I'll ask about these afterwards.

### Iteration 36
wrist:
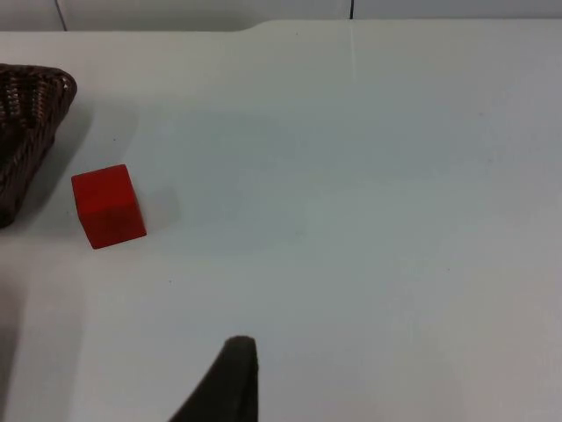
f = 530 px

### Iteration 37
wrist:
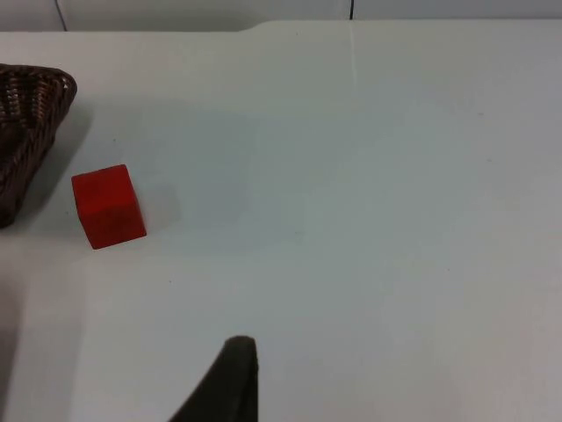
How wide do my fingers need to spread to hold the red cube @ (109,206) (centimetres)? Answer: 5.0 centimetres.

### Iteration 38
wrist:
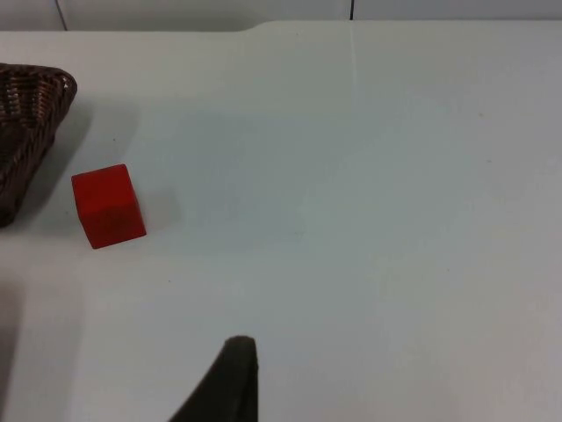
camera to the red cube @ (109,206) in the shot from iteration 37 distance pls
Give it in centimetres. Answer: 45.6 centimetres.
